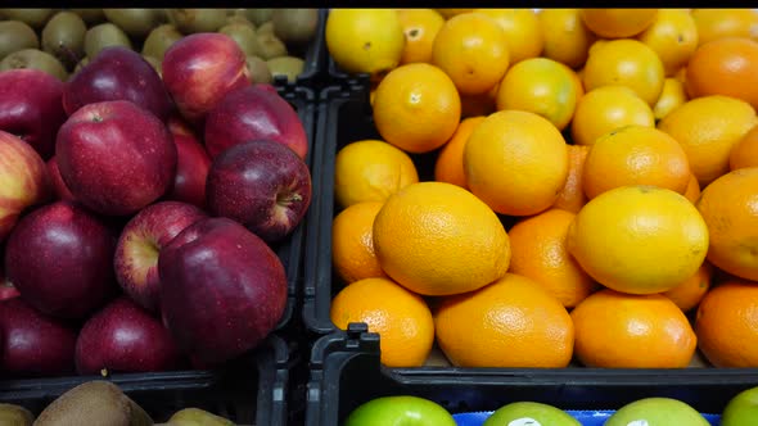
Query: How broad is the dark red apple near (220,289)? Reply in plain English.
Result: Width-wise, the dark red apple near (220,289) comes in at 8.1 centimetres.
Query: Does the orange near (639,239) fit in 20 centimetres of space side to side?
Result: Yep.
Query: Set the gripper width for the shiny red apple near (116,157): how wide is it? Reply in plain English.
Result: The real width of the shiny red apple near (116,157) is roughly 7.7 centimetres.
